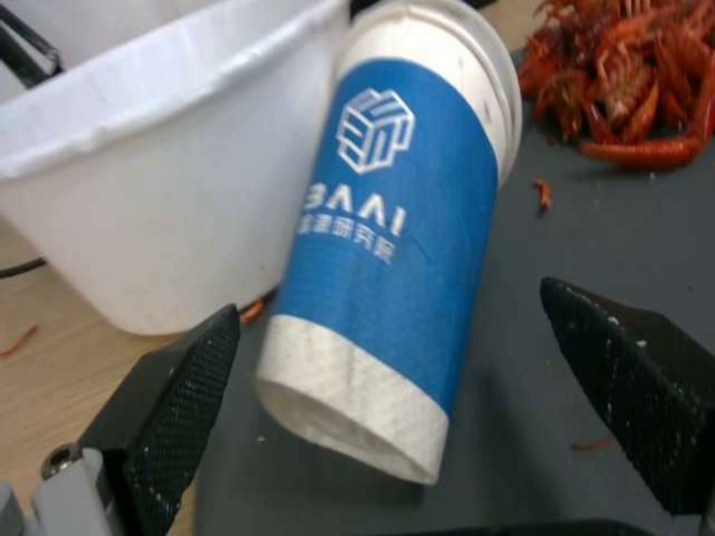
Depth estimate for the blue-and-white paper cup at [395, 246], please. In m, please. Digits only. 0.108
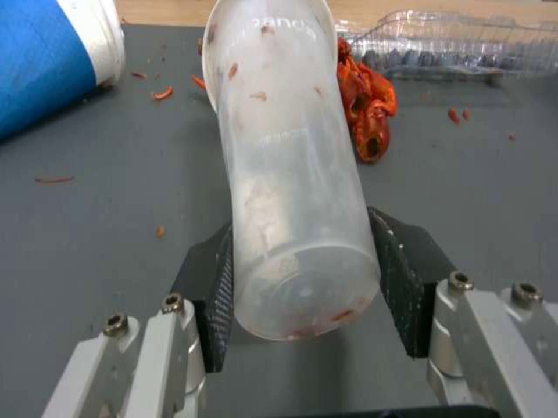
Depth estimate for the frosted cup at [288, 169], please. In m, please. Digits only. 0.102
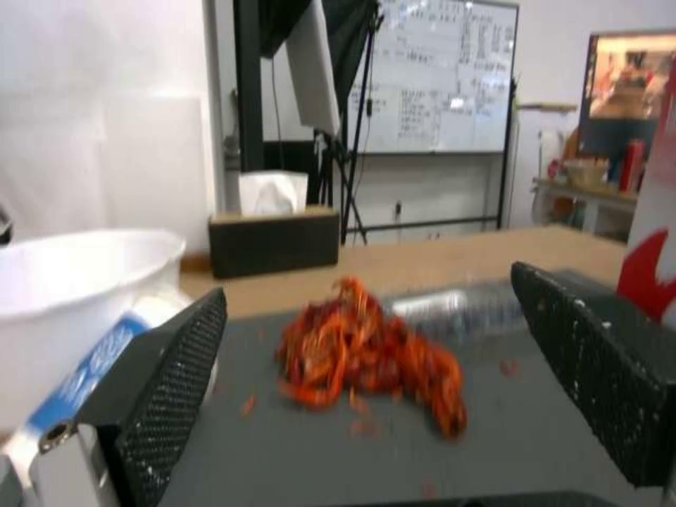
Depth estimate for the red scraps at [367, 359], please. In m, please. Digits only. 0.338
